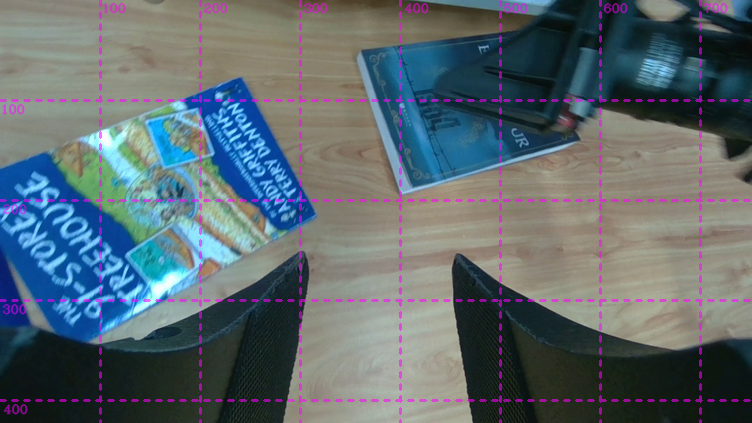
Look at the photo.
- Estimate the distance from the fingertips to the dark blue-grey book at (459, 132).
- 26.2 cm
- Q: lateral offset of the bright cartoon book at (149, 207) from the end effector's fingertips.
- 17.3 cm to the left
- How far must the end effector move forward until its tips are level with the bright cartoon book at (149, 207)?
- 10.3 cm
